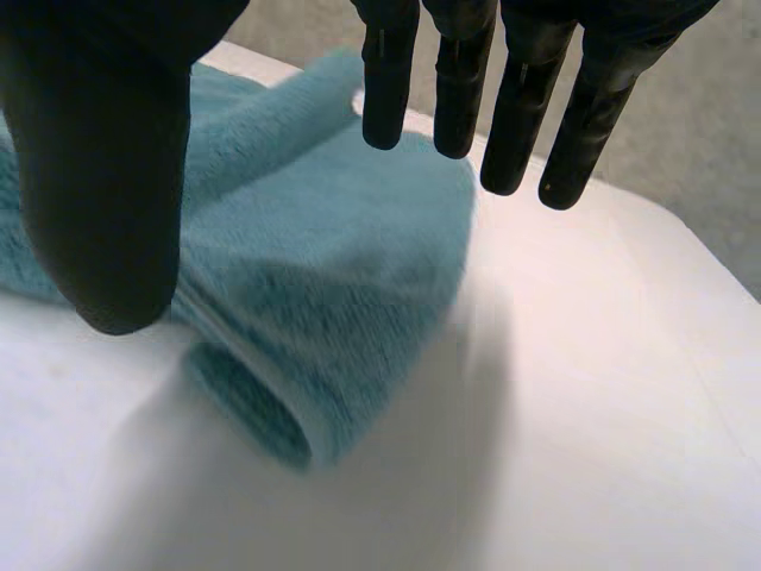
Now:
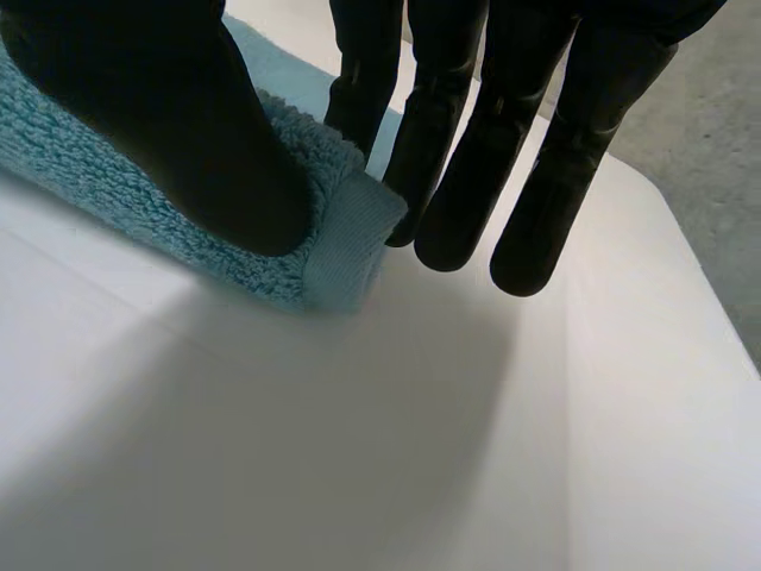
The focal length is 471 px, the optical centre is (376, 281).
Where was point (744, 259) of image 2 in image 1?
[759, 265]
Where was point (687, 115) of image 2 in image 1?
[690, 152]
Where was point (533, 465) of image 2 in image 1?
[722, 471]
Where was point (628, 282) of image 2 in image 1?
[703, 313]
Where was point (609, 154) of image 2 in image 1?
[627, 191]
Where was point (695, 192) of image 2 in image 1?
[706, 213]
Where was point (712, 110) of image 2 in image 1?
[710, 145]
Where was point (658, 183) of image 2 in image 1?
[673, 211]
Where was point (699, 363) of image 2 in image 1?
out of view
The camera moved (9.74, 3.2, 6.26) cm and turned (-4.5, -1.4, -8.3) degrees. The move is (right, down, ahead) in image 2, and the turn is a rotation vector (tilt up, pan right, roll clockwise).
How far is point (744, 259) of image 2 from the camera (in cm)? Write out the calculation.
In image 1: (759, 265)
Lens distortion: small
Without the rotation = (759, 265) rotated by (4.5, 1.4, 8.3) degrees = (780, 285)
Shift in x = 780 − 744 = 36 px
Pixels from centre = 780 − 376 = 404 px
Depth = (focal length × move right − pixels from centre × move ahead) ÷ shift = (471 × 9.74 − 404 × 6.26) ÷ 36 = (4587.54 − 2529.04) ÷ 36 = 2058.5 ÷ 36 = 57.2 cm
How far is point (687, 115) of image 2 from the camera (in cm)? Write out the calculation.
In image 1: (690, 152)
Lens distortion: small
Without the rotation = (690, 152) rotated by (4.5, 1.4, 8.3) degrees = (733, 159)
Shift in x = 733 − 687 = 46 px
Pixels from centre = 733 − 376 = 357 px
Depth = (focal length × move right − pixels from centre × move ahead) ÷ shift = (471 × 9.74 − 357 × 6.26) ÷ 46 = (4587.54 − 2234.82) ÷ 46 = 2352.72 ÷ 46 = 51.1 cm
